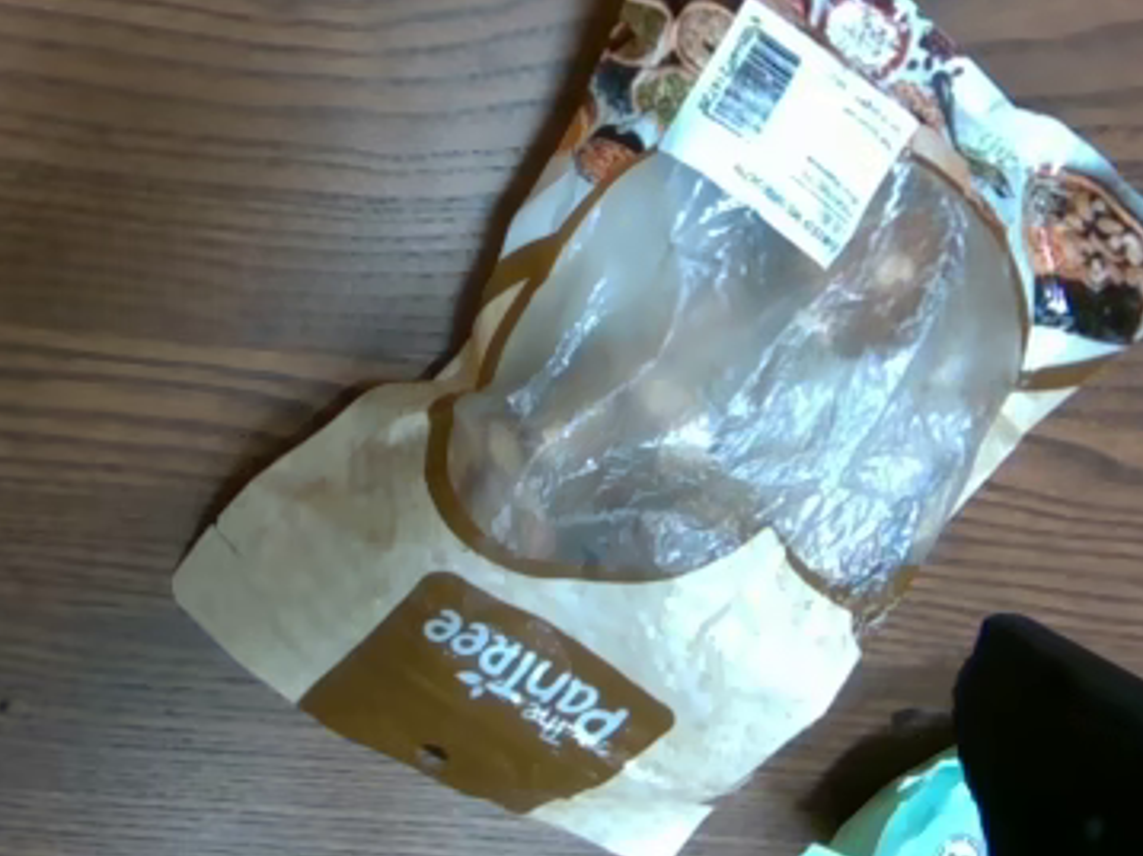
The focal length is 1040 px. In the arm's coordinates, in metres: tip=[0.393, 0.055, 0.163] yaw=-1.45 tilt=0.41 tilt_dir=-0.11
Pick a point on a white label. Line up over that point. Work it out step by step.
White label: at (790, 113)
Spot straight below the gripper: (386, 391)
Error right in the image ≈ 0.082 m
Error up in the image ≈ 0.066 m
Image right, in the arm's axes = (cos(yaw), sin(yaw)) = (cos(-1.45), sin(-1.45)) = (0.121, -0.993)
Image up, in the arm's axes = (-sin(yaw), cos(yaw)) = (0.993, 0.121)
Move = error right × image right + error up × image up = 0.082 × (0.121, -0.993) + 0.066 × (0.993, 0.121) = (0.075, -0.073) m
Target = tip + move = (0.393, 0.055) + (0.075, -0.073) = (0.468, -0.018) m
Length of the move = √(0.075² + (-0.073)²) = 0.105 m
Lined up before moving (within 0.02 m)? 0.105 ≥ 0.02, so no
